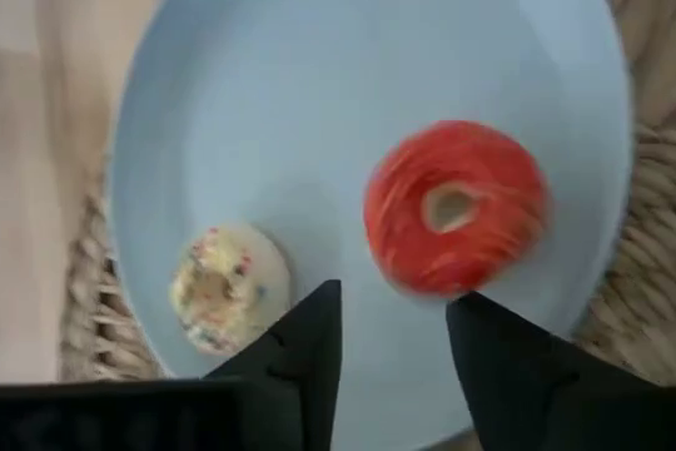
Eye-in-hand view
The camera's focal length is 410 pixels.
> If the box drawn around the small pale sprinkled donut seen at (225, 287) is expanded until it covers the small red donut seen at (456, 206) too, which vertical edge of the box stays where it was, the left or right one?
left
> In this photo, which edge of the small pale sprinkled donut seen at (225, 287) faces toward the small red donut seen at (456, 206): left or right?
right
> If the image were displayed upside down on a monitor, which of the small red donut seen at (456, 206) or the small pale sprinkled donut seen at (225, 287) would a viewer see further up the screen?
the small pale sprinkled donut
